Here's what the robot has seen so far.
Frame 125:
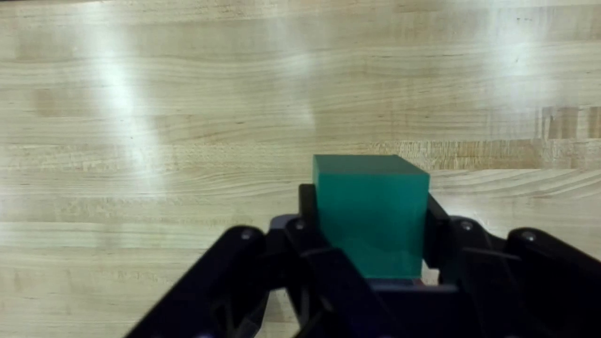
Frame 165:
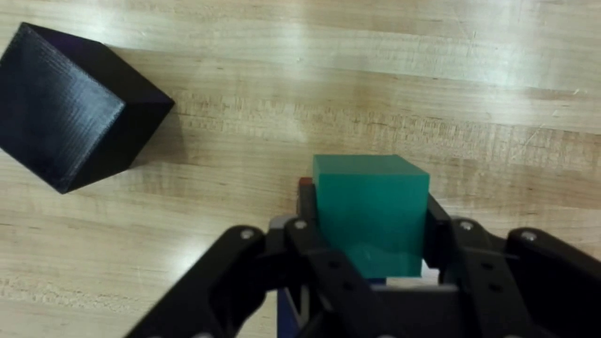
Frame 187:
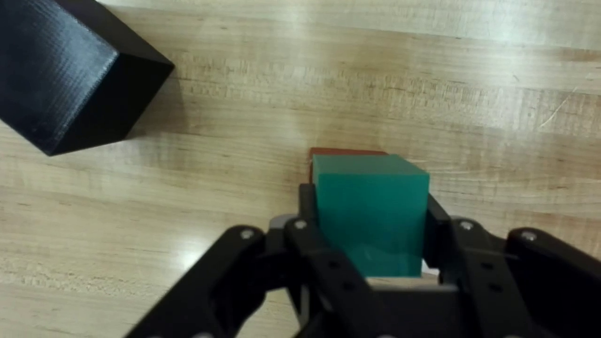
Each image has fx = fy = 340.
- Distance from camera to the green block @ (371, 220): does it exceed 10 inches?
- no
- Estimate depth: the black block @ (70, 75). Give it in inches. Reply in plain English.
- The black block @ (70, 75) sits about 7 inches away.
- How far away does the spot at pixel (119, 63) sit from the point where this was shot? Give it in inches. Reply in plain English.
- It's roughly 7 inches from the lens.
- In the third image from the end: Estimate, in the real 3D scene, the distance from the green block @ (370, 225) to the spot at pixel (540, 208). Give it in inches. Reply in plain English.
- Somewhere around 10 inches.
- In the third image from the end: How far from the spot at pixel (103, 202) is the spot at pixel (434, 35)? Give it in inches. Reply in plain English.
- Somewhere around 14 inches.
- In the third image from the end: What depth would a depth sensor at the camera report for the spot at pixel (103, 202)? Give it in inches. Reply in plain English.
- Roughly 13 inches.
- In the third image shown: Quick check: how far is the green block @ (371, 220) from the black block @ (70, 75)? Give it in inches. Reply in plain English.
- About 6 inches.
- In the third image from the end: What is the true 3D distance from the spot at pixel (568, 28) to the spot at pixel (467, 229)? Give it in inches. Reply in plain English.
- It comes to 10 inches.
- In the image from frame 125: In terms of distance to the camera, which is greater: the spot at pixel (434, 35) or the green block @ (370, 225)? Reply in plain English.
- I think the spot at pixel (434, 35).
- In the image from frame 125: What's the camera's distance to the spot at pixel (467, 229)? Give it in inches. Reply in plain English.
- Estimated at 5 inches.
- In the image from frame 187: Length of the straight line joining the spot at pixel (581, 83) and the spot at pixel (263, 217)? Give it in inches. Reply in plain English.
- Best guess: 9 inches.
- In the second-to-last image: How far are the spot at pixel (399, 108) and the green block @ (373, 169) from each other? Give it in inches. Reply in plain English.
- About 4 inches apart.
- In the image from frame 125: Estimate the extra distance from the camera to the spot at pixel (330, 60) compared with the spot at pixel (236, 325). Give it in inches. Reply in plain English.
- That's about 8 inches.
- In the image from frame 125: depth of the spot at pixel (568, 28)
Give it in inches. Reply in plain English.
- About 11 inches.
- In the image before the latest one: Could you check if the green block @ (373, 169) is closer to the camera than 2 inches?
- no
